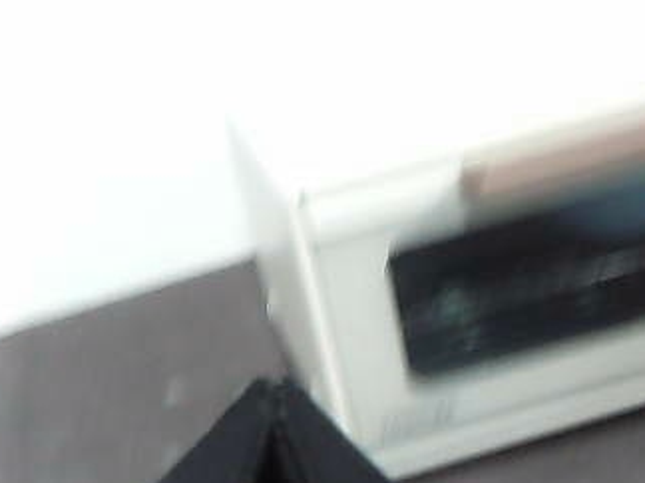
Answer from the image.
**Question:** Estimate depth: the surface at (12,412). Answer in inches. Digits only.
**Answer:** 24.5

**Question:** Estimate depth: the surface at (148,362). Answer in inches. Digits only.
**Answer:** 25.6

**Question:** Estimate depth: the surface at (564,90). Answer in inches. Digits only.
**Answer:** 17.3

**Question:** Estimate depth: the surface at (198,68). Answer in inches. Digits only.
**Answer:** 27.4

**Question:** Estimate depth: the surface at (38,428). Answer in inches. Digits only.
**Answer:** 23.7

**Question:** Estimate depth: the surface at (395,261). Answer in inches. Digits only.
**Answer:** 17.0

